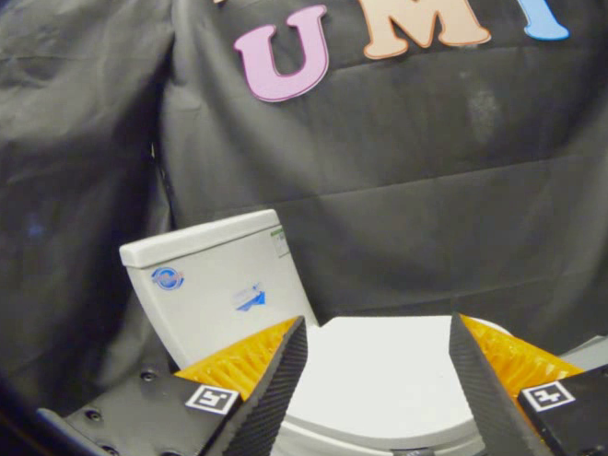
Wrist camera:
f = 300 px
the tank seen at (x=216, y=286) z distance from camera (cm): 50.5
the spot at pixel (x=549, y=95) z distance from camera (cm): 49.7
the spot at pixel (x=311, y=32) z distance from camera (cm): 64.6
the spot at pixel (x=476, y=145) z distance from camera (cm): 60.8
